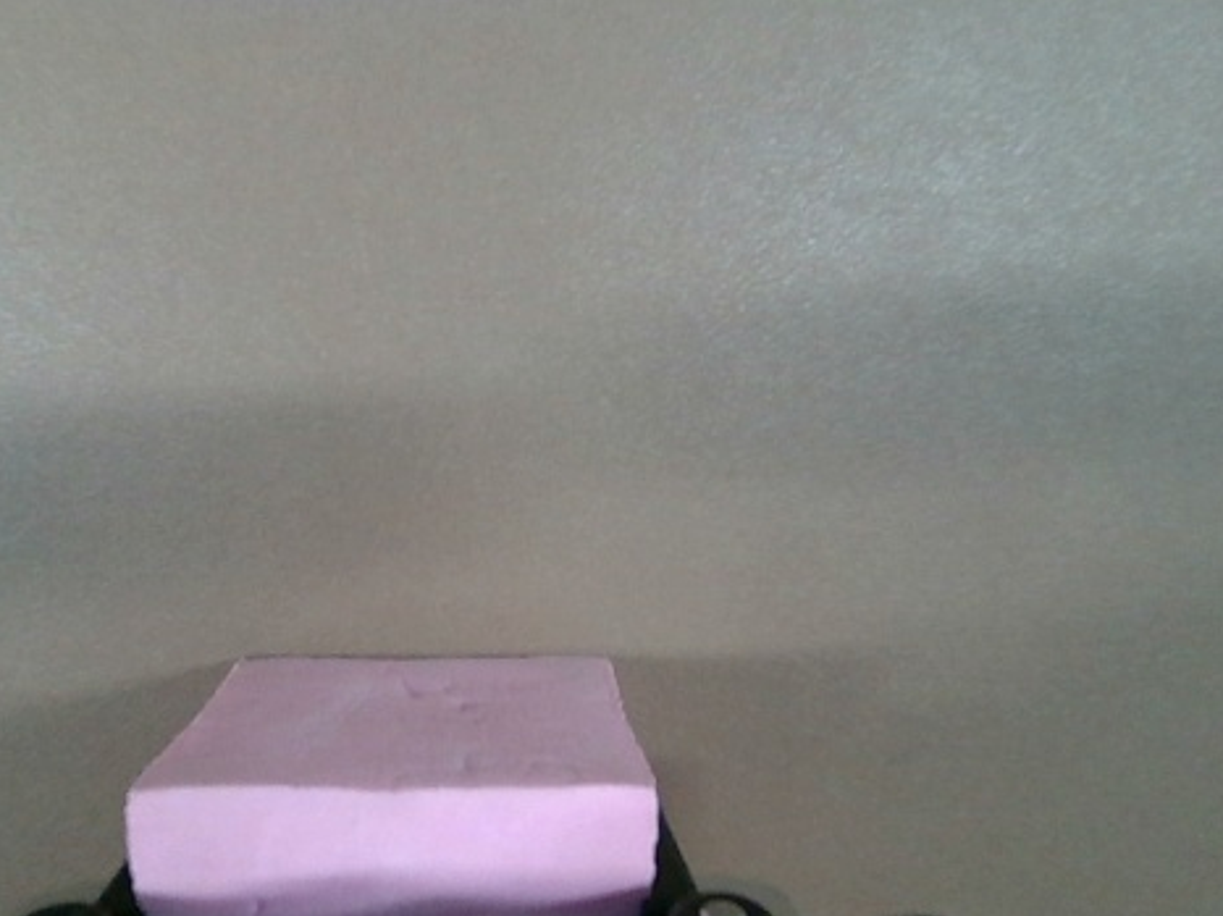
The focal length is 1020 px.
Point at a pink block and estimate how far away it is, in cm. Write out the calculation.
Position in the image: (392, 856)
Opposite edges: (132, 863), (652, 863)
Apparent span = 652 - 132 = 520 px
Physical span ~ 5.9 cm
Distance = focal length * physical span / apparent span = 1020 * 5.9 / 520 = 11.6 cm
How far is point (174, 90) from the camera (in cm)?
16.4
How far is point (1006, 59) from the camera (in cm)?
16.3
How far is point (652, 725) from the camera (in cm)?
17.5
